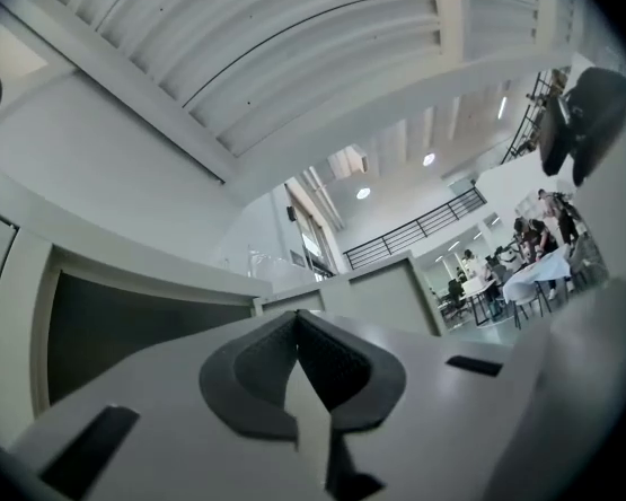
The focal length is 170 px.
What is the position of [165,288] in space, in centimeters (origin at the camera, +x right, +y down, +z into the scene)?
(-14.8, 4.2, 13.6)

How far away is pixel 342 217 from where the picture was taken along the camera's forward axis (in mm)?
6769

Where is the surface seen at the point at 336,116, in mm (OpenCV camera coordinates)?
(149, -744, 789)

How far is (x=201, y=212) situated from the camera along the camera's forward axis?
0.74m

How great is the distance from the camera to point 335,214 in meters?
6.01

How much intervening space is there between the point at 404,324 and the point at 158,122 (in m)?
1.16

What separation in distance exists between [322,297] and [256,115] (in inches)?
44.17

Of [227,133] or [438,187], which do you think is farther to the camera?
[438,187]

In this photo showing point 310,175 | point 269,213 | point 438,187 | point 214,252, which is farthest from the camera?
point 438,187

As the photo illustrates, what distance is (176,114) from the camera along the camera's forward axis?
0.55 metres

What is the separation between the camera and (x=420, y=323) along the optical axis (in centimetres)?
23.2

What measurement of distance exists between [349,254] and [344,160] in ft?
11.89

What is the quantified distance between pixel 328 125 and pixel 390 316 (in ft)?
3.23

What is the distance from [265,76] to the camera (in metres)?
0.63

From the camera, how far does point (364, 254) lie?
6.58 meters

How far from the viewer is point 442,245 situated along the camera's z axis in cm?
560.5

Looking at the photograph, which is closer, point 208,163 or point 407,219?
point 208,163

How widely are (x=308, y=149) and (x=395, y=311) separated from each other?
3.221 feet

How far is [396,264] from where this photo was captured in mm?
266

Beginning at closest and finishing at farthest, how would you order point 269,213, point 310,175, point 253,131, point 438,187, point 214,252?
point 214,252 < point 253,131 < point 269,213 < point 310,175 < point 438,187

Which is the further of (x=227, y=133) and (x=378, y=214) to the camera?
(x=378, y=214)

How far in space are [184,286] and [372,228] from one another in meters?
6.79

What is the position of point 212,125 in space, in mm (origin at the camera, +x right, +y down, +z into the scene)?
(-609, -764, 776)
